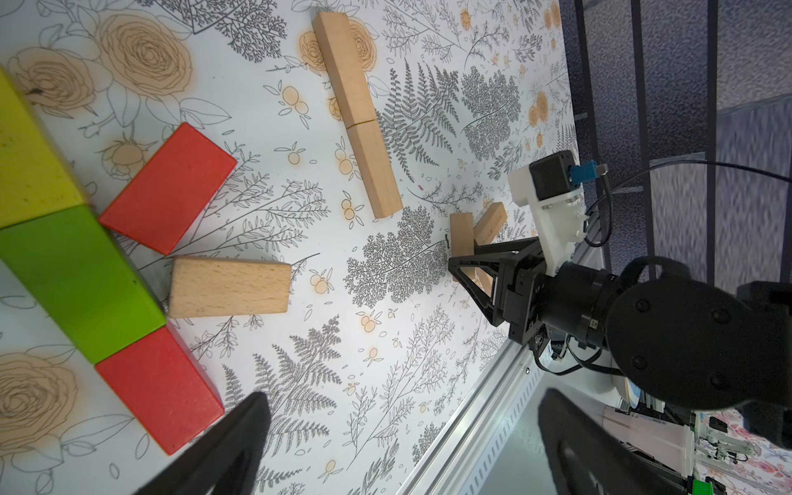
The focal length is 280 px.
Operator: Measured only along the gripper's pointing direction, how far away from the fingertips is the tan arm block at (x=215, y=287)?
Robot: 6.3 centimetres
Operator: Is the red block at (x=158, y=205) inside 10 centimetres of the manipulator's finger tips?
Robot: no
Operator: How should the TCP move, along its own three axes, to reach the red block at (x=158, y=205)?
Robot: 11.8 centimetres to the left, then 4.3 centimetres up, then 6.7 centimetres forward
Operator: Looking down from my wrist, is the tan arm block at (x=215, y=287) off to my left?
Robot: yes
